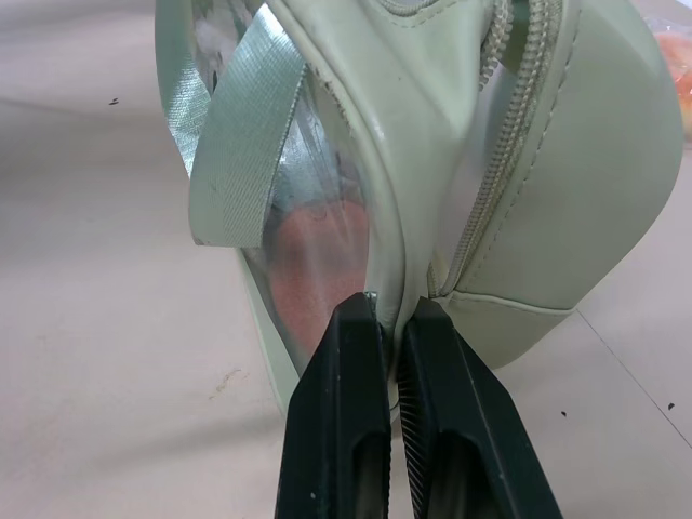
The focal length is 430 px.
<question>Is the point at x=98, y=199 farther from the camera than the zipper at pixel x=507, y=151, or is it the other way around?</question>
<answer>The point at x=98, y=199, I'd say.</answer>
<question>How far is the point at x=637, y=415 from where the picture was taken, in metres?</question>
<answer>It's 0.185 metres away.</answer>
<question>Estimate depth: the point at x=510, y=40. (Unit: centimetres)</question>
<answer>Estimated at 7.9 centimetres.</answer>
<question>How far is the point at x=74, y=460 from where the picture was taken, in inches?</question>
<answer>That's 6.4 inches.</answer>
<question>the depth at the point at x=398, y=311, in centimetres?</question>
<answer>I'd estimate 8.0 centimetres.</answer>
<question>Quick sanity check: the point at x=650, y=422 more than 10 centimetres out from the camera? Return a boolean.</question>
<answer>true</answer>
